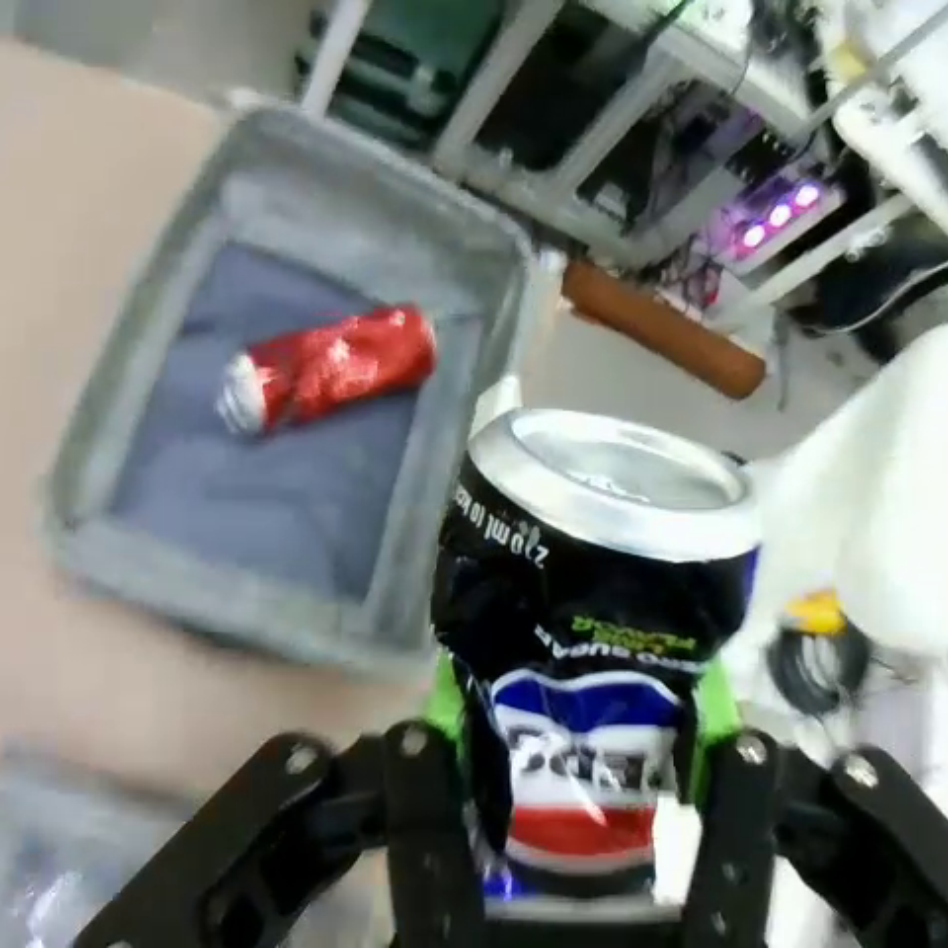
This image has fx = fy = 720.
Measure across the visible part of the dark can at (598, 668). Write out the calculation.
True span ≈ 4.5 cm
Endpoints: (433, 627), (697, 693)
Span in the image = √((697 - 433)² + (693 - 627)²) = 272 px
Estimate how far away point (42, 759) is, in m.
0.308
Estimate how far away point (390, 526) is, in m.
0.451
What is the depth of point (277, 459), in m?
0.429
